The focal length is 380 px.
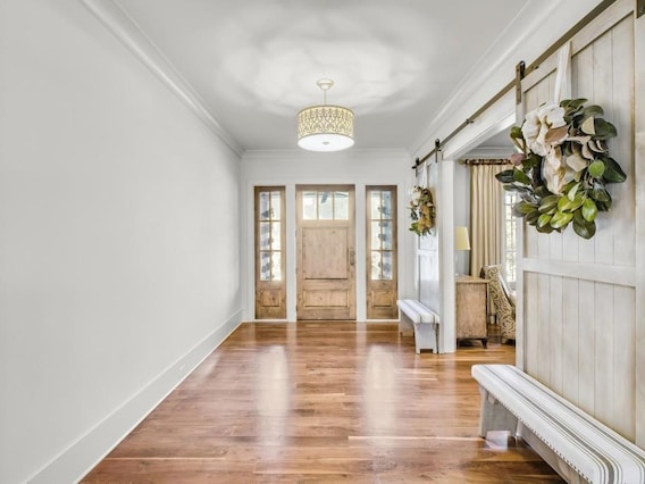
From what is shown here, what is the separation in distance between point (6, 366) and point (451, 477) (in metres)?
2.15

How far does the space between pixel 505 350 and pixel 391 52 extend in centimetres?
345

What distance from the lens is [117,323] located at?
2.40 m

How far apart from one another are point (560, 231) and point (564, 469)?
1104 millimetres

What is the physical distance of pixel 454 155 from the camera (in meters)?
4.04

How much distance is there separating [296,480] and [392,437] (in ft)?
2.33

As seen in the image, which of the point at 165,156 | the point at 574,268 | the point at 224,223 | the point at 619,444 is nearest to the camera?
the point at 619,444

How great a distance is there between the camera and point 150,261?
2.87m

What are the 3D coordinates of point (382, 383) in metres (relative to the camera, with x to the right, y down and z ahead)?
(0.52, 1.23, 3.36)

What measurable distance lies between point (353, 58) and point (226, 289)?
3.31 meters

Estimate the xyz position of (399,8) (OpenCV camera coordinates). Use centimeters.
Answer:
(46, -140, 231)

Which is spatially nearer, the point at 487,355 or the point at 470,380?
the point at 470,380

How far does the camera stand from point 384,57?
290 cm

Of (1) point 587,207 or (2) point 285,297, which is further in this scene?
(2) point 285,297

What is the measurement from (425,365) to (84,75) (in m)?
3.62

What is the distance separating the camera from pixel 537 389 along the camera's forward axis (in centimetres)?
212

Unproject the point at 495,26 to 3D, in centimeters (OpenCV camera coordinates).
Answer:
(113, -140, 252)

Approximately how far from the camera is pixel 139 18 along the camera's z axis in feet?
7.81

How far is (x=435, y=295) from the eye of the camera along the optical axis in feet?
14.8

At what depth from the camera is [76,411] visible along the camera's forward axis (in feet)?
6.52

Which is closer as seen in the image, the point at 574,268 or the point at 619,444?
the point at 619,444

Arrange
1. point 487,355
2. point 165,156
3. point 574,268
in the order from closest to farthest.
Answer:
point 574,268 < point 165,156 < point 487,355

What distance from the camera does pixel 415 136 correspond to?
5211 mm
